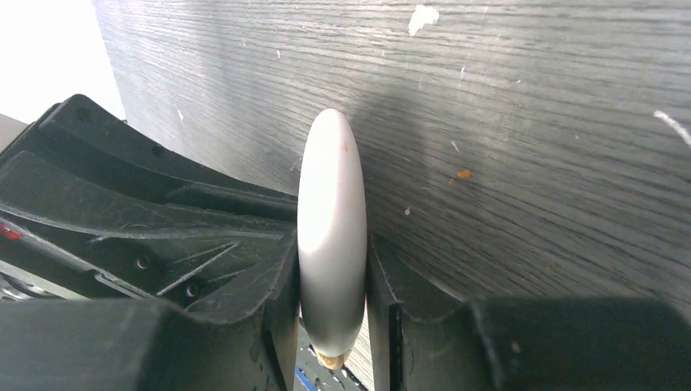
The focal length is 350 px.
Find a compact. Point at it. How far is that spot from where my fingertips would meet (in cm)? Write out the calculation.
Where the fingertips would meet: pixel (334, 242), depth ≈ 14.9 cm
Compact: pixel (330, 204), depth ≈ 10.5 cm
Forward = object depth - fingertip depth = 10.5 - 14.9 = -4.4 cm
Right of the fingertips ≈ 0.0 cm
Down from the fingertips ≈ -1.7 cm
Total distance = √(forward² + right² + down²) = √((-4.4)² + 0.0² + (-1.7)²) = 4.7 cm
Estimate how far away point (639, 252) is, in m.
0.076
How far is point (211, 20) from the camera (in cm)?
20.7
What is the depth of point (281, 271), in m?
0.101
